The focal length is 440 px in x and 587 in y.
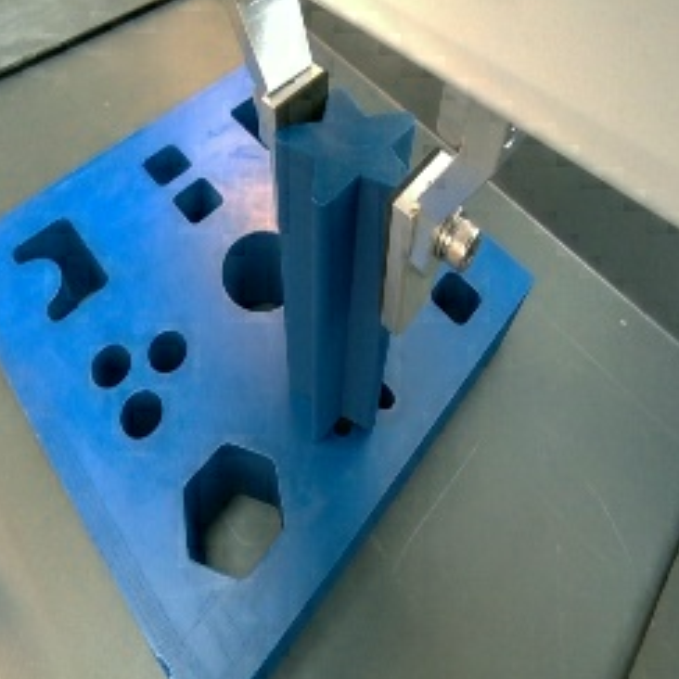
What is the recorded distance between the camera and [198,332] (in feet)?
0.709

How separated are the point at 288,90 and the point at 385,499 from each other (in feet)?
0.454

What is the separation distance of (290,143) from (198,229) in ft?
0.462

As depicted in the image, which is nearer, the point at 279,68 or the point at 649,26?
the point at 649,26

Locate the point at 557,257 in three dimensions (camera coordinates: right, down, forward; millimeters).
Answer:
(163, -46, 329)

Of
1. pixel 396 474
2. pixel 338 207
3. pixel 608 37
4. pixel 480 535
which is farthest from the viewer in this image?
pixel 480 535

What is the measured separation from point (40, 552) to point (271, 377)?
0.450 ft

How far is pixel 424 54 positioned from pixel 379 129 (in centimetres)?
4.5

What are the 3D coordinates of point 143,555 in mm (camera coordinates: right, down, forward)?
(-78, 65, 169)

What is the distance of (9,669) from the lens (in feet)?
0.629

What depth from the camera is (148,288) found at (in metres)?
0.225

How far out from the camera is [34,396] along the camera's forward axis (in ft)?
0.637

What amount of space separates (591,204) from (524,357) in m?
0.107

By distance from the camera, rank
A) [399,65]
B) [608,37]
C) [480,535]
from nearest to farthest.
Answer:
[608,37] → [480,535] → [399,65]

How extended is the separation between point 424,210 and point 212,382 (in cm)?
13.4

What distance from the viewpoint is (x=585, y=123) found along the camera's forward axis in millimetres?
70

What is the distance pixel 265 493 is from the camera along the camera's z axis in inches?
8.77

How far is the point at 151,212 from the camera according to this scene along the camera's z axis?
0.248 m

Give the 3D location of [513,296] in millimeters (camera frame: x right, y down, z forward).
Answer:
(96, -18, 243)

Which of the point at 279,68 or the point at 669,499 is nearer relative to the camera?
the point at 279,68

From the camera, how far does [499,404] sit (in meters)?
0.271

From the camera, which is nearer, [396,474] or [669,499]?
[396,474]

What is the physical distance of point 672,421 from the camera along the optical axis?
10.86 inches
